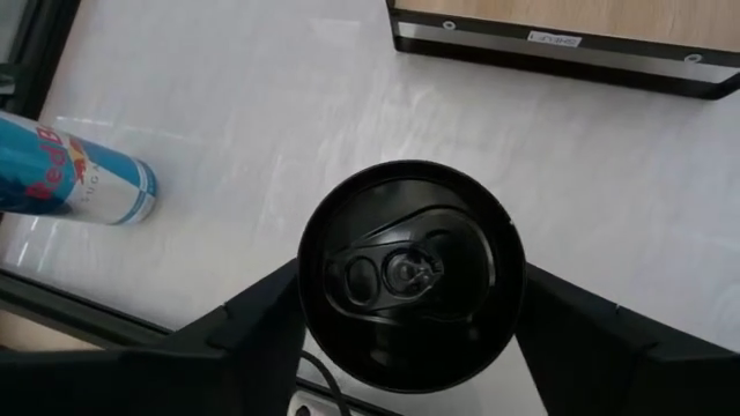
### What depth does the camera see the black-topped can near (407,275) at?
8.8 cm

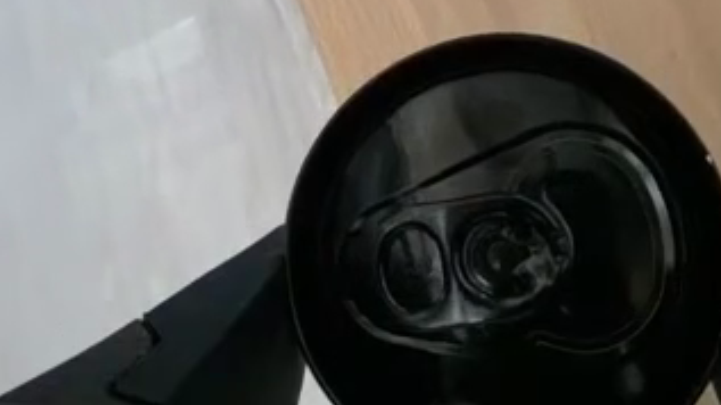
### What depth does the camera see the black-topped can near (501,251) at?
9.2 cm

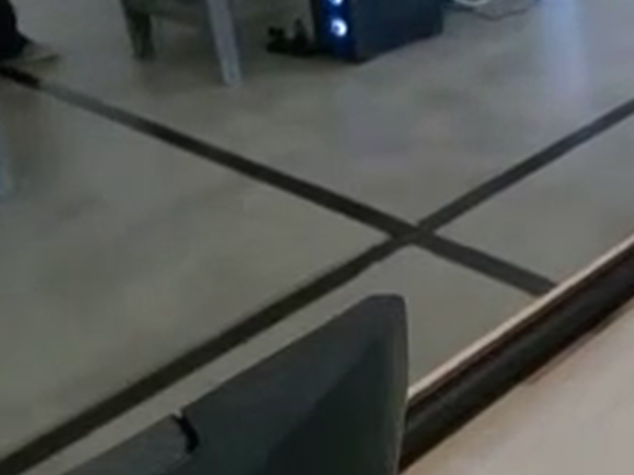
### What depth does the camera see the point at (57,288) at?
253.2 cm

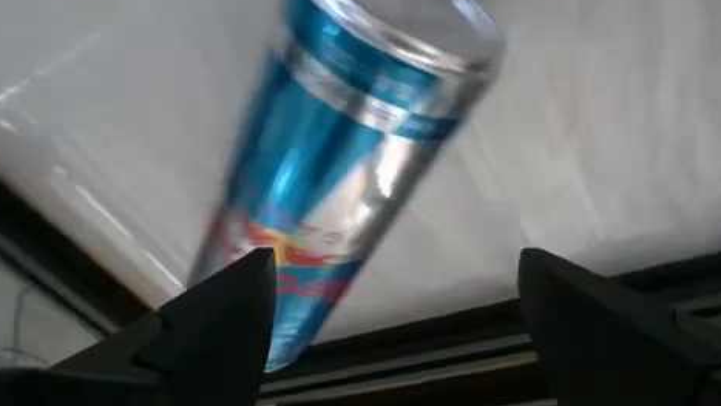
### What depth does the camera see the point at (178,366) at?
6.1 cm

